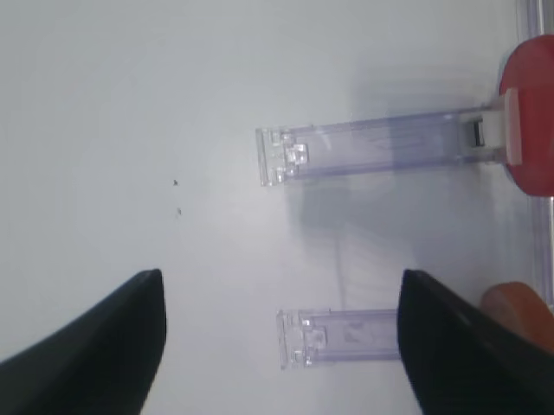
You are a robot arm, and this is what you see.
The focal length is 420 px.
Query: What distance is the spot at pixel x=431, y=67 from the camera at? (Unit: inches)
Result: 10.4 inches
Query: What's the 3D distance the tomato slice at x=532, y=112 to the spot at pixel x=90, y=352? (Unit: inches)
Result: 8.5 inches
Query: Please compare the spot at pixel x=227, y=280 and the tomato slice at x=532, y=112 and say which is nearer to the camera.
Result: The tomato slice at x=532, y=112
